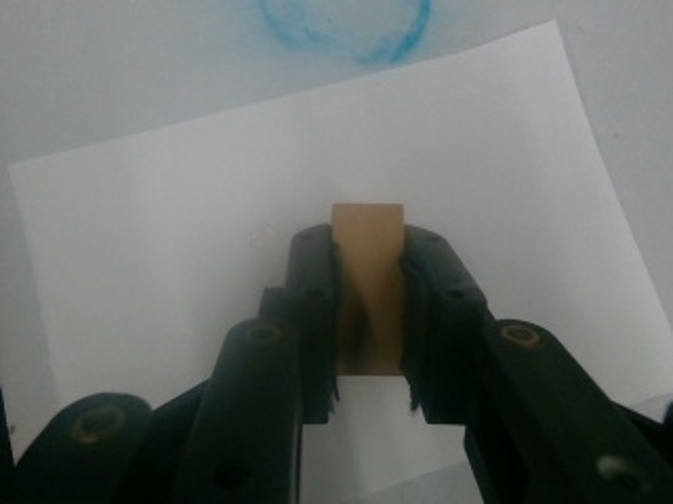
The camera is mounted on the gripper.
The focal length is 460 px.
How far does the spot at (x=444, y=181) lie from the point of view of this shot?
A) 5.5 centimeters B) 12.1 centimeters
B

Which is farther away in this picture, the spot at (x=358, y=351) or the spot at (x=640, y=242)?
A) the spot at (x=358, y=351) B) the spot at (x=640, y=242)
B

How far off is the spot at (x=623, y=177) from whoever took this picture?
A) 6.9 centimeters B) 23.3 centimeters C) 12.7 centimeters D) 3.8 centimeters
C

